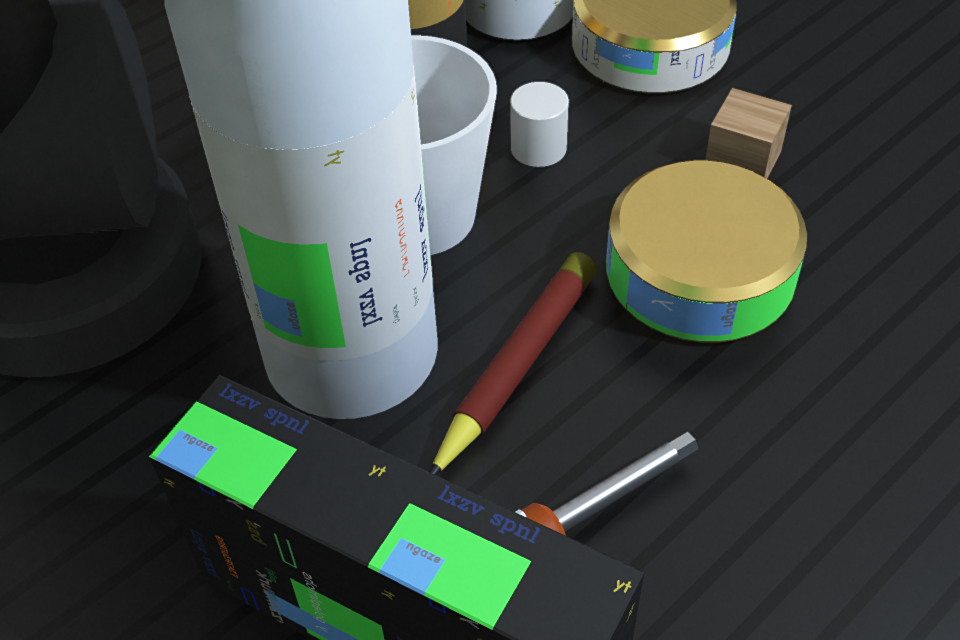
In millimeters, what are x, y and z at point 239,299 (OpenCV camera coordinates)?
(-109, -9, 532)

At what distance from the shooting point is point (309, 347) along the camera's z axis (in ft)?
1.486

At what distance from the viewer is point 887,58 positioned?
63.0 cm

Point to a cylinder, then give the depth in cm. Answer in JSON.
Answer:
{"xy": [539, 124], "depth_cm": 56.1}

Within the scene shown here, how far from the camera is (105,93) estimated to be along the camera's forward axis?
0.439 m

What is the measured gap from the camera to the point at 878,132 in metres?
0.592

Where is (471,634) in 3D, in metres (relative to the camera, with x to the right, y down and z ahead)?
(-0.002, 0.093, 0.345)

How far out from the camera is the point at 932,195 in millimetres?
563

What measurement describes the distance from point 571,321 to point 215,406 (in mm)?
186

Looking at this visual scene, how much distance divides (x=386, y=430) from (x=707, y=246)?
0.156m

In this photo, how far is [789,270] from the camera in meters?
0.491

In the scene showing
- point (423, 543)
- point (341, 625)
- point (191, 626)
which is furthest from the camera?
point (191, 626)

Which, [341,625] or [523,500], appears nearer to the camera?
[341,625]

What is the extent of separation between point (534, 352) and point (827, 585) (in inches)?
5.85

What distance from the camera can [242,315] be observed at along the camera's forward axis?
52.6 centimetres

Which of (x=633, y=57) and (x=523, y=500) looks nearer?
(x=523, y=500)

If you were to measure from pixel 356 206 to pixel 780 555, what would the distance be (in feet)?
0.677

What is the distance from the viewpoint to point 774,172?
1.889 ft

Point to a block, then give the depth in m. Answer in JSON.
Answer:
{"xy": [748, 132], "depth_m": 0.551}
